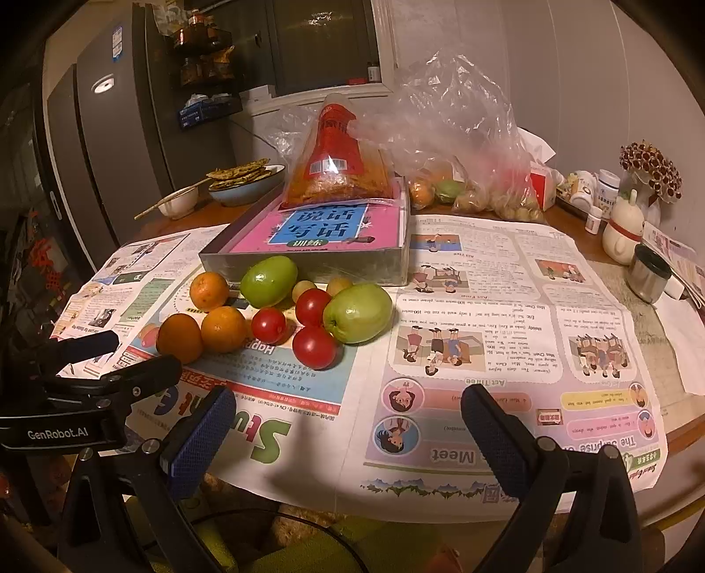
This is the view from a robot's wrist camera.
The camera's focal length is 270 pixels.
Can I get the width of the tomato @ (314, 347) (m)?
0.03 m.
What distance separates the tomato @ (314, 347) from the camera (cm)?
18 cm.
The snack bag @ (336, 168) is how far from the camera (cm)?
37 cm.
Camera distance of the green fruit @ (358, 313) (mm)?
182 mm.
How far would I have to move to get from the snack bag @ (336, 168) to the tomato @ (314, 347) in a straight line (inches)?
12 in.
